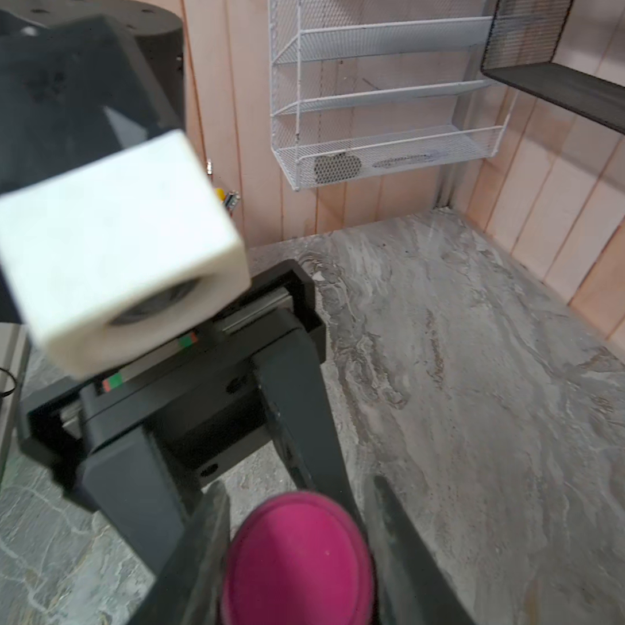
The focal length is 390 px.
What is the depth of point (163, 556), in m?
0.100
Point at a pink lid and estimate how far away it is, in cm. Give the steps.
Position in the image: (297, 582)
Edge pixels: (227, 561), (370, 561)
Span in the image = 370 - 227 = 143 px
Actual span ≈ 2.9 cm
Depth = focal length × actual span / span in the image = 390 × 2.9 / 143 = 7.9 cm
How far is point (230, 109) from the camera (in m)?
0.577
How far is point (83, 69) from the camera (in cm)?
6.1
